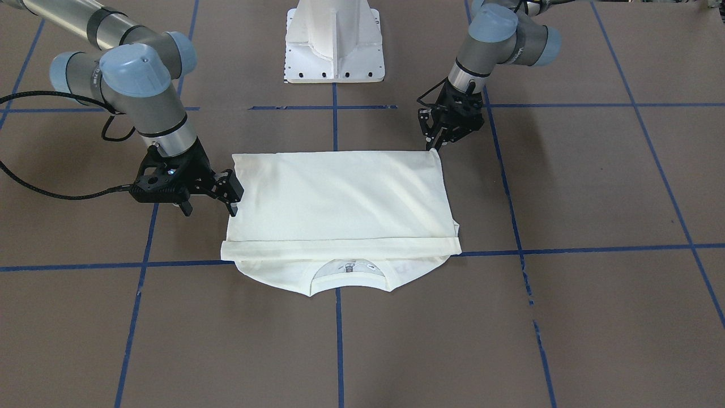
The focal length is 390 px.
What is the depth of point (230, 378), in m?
0.728
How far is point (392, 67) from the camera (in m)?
1.063
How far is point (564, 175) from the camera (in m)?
0.943
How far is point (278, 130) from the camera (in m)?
0.965
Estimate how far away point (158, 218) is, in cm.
85.2
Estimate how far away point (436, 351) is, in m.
0.760
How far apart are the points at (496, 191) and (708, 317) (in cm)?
49.8
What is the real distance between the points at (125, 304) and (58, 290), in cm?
13.8
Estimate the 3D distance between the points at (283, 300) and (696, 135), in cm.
111.7
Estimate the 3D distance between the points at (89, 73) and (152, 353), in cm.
50.6
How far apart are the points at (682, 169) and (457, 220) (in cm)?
59.8
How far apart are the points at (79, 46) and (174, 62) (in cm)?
60.7
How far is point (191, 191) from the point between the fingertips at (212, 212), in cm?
7.4
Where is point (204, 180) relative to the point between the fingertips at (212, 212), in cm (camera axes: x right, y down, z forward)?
1.9, -5.7, -8.2
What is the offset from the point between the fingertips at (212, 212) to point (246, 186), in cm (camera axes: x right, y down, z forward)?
3.3, -5.6, 11.0
